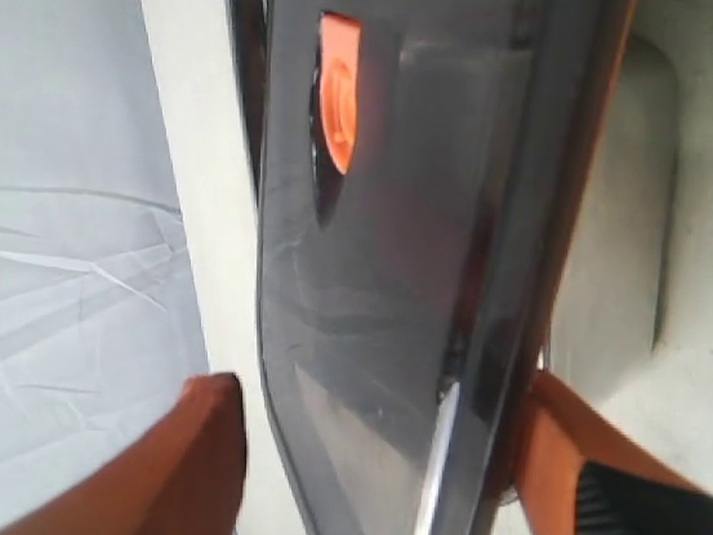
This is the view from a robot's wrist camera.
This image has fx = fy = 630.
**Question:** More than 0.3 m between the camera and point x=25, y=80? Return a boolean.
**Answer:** True

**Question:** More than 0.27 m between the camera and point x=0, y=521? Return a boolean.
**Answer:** True

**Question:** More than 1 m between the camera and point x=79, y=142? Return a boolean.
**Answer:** False

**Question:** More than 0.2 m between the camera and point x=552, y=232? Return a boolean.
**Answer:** False

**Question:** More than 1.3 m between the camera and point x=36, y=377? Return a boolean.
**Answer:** False

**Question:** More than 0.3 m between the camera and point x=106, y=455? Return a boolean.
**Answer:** True

